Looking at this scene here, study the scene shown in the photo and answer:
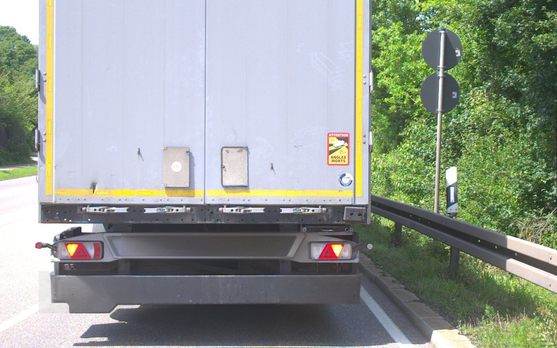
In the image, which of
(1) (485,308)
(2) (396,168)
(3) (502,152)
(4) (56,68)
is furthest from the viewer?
(2) (396,168)

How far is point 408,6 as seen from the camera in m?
29.8

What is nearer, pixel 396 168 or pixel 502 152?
pixel 502 152

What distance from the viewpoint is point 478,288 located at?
10.7 meters

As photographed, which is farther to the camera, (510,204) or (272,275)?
(510,204)

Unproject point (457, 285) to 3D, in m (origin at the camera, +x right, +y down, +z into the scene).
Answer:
(1.82, 1.16, 10.02)

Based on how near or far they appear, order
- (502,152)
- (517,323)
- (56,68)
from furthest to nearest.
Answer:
1. (502,152)
2. (517,323)
3. (56,68)

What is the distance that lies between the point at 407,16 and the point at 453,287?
67.9 feet

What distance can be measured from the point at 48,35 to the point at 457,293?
4.81 m

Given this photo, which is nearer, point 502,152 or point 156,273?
point 156,273

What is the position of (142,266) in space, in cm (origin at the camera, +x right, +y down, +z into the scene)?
(-114, 81, 843)

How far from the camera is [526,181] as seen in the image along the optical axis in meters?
15.6

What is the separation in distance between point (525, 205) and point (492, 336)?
28.9 feet

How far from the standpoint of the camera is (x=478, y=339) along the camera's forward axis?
773 cm

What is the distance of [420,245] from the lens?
14921 millimetres

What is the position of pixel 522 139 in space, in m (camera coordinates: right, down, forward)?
(4.54, -0.57, 18.35)

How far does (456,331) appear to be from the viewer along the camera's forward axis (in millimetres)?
8121

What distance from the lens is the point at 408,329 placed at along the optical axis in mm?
8597

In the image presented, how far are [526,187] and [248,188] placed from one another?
884 centimetres

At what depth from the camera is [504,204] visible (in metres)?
15.3

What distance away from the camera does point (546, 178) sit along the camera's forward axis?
15080 mm

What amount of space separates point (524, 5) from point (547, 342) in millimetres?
10393

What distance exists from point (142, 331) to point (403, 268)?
5284mm
